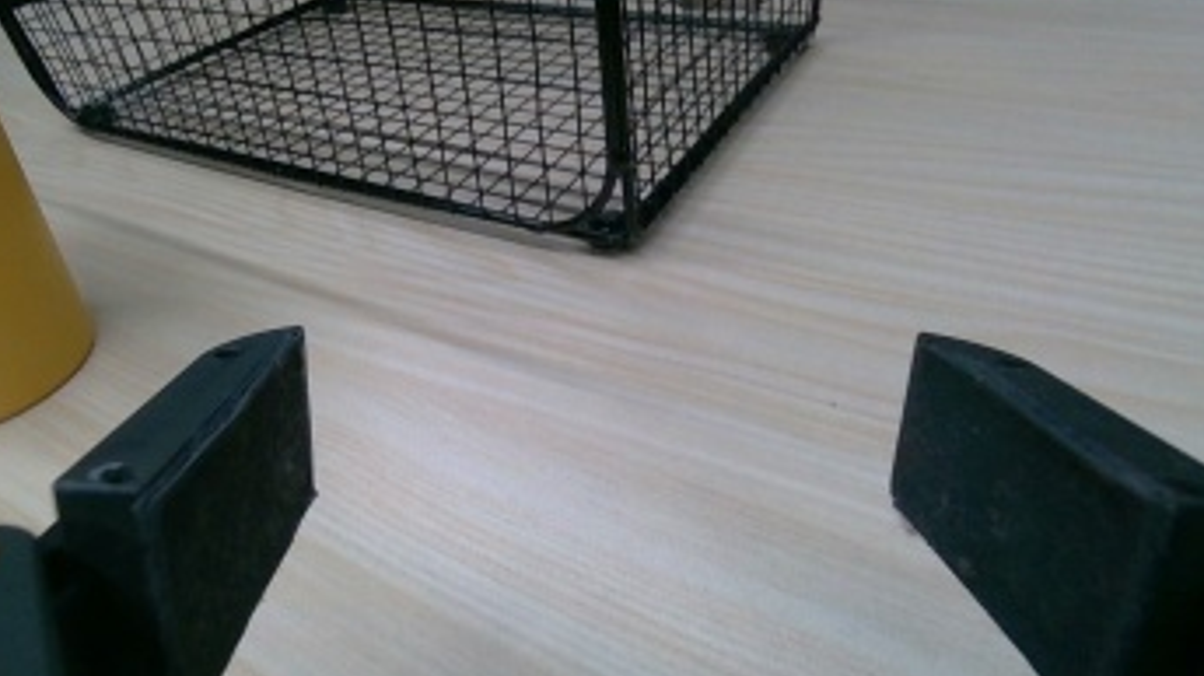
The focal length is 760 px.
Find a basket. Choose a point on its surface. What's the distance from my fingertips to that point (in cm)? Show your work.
Where the fingertips would meet: pixel (587, 355), depth ≈ 11.2 cm
Basket: pixel (488, 57), depth ≈ 39.2 cm
Forward = object depth − fingertip depth = 39.2 − 11.2 = 28.0 cm
Right of the fingertips ≈ -2.9 cm
Down from the fingertips ≈ -13.7 cm
Straight-line distance = √(forward² + right² + down²) = √(28.0² + (-2.9)² + (-13.7)²) = 31.3 cm
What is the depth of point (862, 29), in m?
0.369
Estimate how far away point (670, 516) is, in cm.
16.8
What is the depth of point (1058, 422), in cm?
7.3
